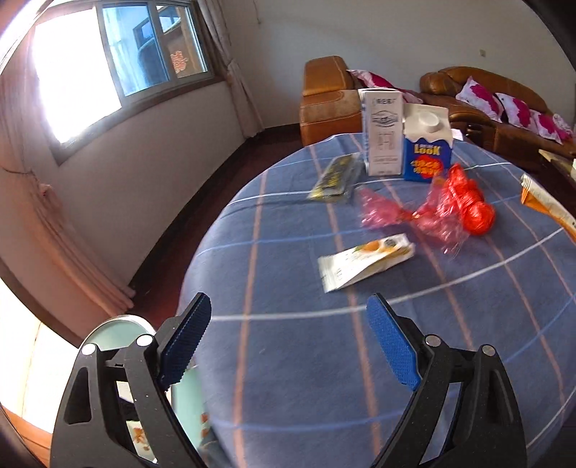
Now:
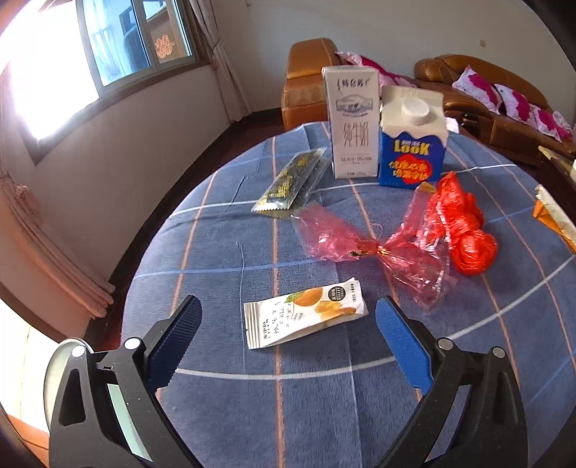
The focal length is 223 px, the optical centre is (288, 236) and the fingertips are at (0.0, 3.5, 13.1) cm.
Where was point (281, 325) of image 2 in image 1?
[352, 267]
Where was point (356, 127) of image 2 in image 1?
[386, 135]
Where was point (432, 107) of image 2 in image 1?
[441, 119]
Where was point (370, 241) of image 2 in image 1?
[406, 211]
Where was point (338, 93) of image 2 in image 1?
[373, 109]
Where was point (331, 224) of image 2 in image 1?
[378, 201]
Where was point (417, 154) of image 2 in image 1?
[431, 154]
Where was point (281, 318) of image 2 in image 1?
[351, 263]
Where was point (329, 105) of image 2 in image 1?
[367, 118]
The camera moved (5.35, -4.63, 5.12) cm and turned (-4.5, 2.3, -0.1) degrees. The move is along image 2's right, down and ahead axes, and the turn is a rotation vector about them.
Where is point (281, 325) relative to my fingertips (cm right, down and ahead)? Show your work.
In image 1: (352, 267)
Lens distortion: small
Corrected for the turn = (352, 267) rotated by (4.5, -2.3, 0.1) degrees = (342, 249)
Shift in y = 249 - 325 = -76 px
Pixels from centre = 249 - 236 = 13 px
Depth = (focal length × move down - pixels from centre × move ahead) / shift = (223 × (-4.63) - 13 × 5.12) / (-76) = (-1032.49 - 66.56) / (-76) = -1099.05 / (-76) = 14.5 cm
Right of the camera ≈ -0.5 cm
Down from the camera ≈ 6.1 cm
From the fingertips = (right, down, depth) - fingertips = (-0.5, 6.1, 14.5) - (0.0, 3.5, 13.1) = (-0.5, 2.6, 1.4) cm
Would the fingertips close on that exact spot? no
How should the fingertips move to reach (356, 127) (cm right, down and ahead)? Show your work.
In image 1: (386, 135)
Lens distortion: too large to triangulate
Depth ≈ 20.6 cm
Right of the camera ≈ 7.2 cm
Down from the camera ≈ -11.4 cm
From the fingertips = (right, down, depth) - fingertips = (7.2, -11.4, 20.6) - (0.0, 3.5, 13.1) = (7.2, -14.9, 7.5) cm
Would the fingertips close on that exact spot? no
